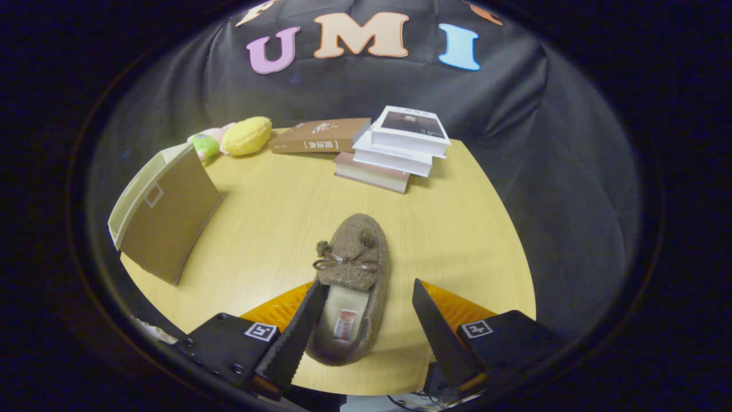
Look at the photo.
- How far is the spot at pixel (405, 270) from where the picture was taken in millimetres?
= 266
- From the camera, how far is the spot at pixel (285, 205) in millimetres?
= 345
- The spot at pixel (285, 87) — depth in millimetres?
= 569
